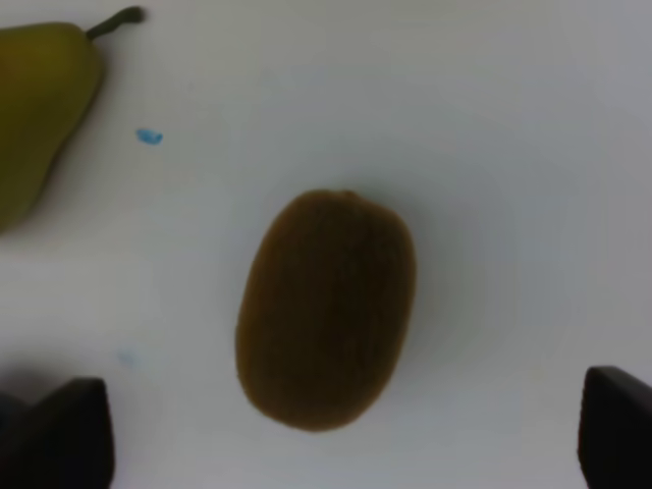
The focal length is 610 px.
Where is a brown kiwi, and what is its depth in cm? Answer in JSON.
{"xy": [327, 303], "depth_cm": 19.1}
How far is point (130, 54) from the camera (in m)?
0.240
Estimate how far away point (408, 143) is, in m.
0.235
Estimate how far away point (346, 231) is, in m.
0.193
